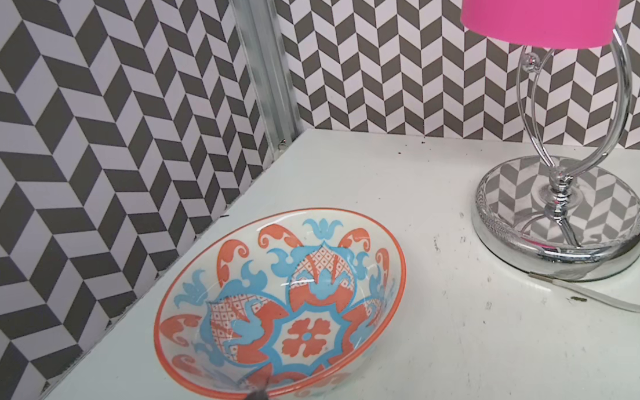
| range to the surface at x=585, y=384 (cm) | 19.8 |
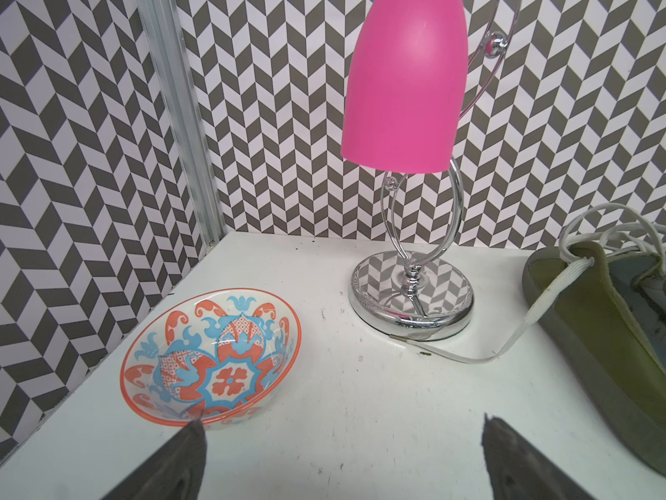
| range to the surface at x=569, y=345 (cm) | 26.9 |
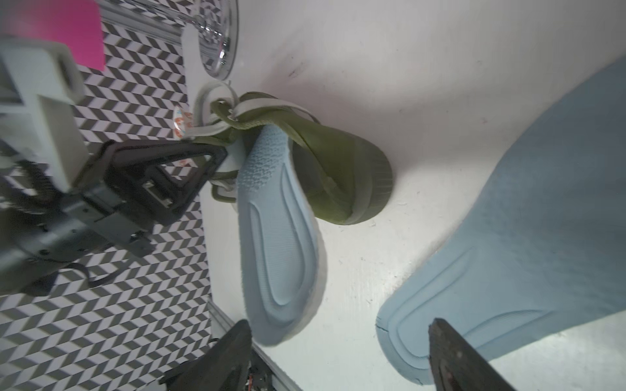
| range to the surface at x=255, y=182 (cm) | 18.2 |
